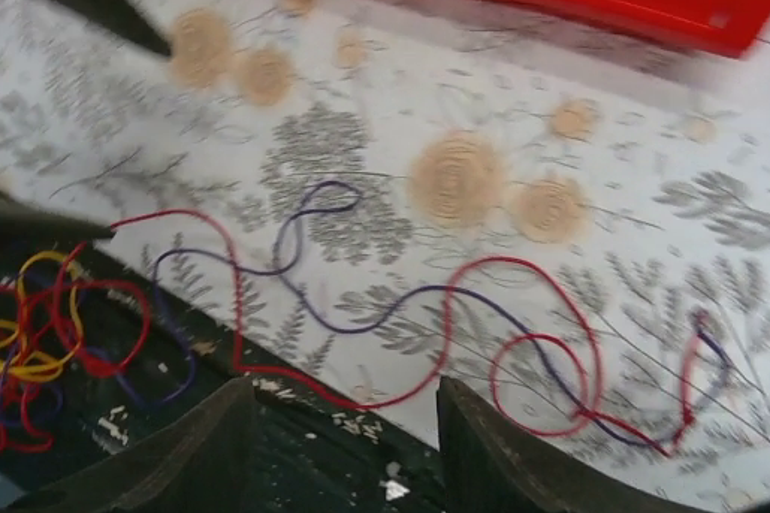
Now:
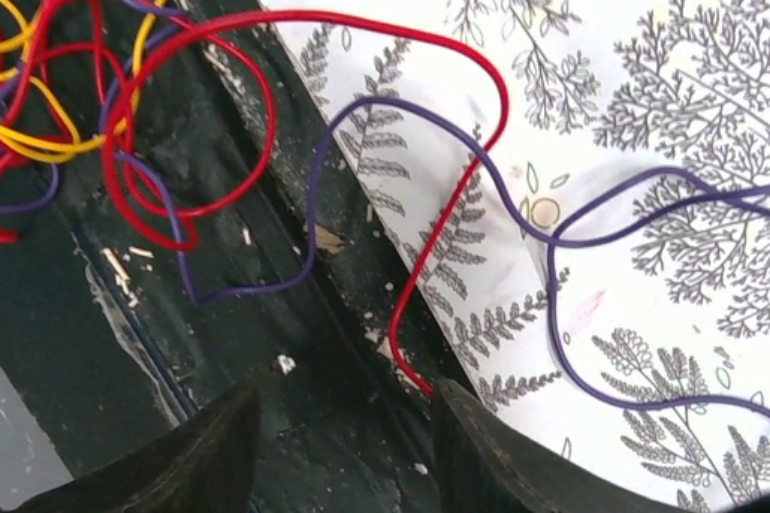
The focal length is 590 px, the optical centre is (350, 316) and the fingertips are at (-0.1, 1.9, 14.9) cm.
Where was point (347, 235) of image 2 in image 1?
[214, 339]
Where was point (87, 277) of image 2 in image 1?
[94, 439]
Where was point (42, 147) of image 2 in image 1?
[37, 368]
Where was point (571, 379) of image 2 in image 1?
[340, 332]
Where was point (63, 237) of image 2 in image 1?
[76, 424]
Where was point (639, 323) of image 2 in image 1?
[348, 286]
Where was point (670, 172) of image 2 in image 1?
[309, 213]
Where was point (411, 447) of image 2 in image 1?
[297, 426]
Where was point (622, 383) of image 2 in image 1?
[362, 319]
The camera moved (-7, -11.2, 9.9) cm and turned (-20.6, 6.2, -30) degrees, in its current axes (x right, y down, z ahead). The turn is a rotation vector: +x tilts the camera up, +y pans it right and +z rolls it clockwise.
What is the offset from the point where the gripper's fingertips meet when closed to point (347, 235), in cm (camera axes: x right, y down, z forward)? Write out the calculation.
Same point in image 1: (214, 339)
Lens distortion: small
With the camera's turn undone = (214, 339) rotated by (20.6, -6.2, 30) degrees = (200, 28)
Parallax in y = 28 - 235 = -207 px
Pixels from centre = 28 - 316 = -288 px
Depth = (focal length * move down - pixels from centre * move ahead) / parallax = (590 * (-11.2) - (-288) * 9.9) / (-207) = (-6608 - (-2851.2)) / (-207) = -3756.8 / (-207) = 18.1 cm
Right of the camera = (x - centre x) * depth / focal length = (347 - 350) * 18.1 / 590 = -0.1 cm
Down from the camera = (y - centre y) * depth / focal length = (235 - 316) * 18.1 / 590 = -2.5 cm
From the fingertips = (right, down, depth) - fingertips = (-0.1, -2.5, 18.1) - (-0.1, 1.9, 14.9) = (0.0, -4.4, 3.2) cm
If I closed now, would that point be between the fingertips? no
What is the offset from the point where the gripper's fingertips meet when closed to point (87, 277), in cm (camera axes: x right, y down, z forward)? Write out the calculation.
Same point in image 1: (94, 439)
Lens distortion: small
With the camera's turn undone = (94, 439) rotated by (20.6, -6.2, 30) degrees = (34, 59)
Parallax in y = 59 - 277 = -218 px
Pixels from centre = 59 - 316 = -257 px
Depth = (focal length * move down - pixels from centre * move ahead) / parallax = (590 * (-11.2) - (-257) * 9.9) / (-218) = (-6608 - (-2544.3)) / (-218) = -4063.7 / (-218) = 18.6 cm
Right of the camera = (x - centre x) * depth / focal length = (87 - 350) * 18.6 / 590 = -8.3 cm
Down from the camera = (y - centre y) * depth / focal length = (277 - 316) * 18.6 / 590 = -1.2 cm
From the fingertips = (right, down, depth) - fingertips = (-8.3, -1.2, 18.6) - (-0.1, 1.9, 14.9) = (-8.2, -3.1, 3.7) cm
If I closed now, would that point be between the fingertips? no
